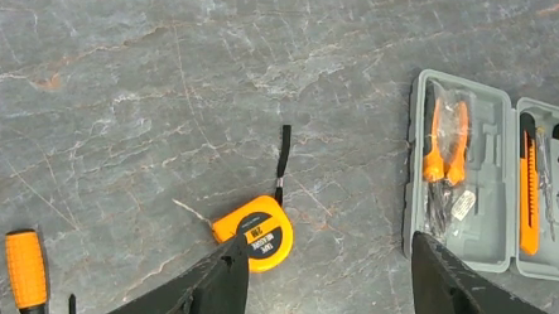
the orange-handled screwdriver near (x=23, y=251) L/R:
left
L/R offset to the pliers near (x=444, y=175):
right: 0.114 m
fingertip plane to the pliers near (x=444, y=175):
0.250 m
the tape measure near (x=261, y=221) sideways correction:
left: 0.060 m
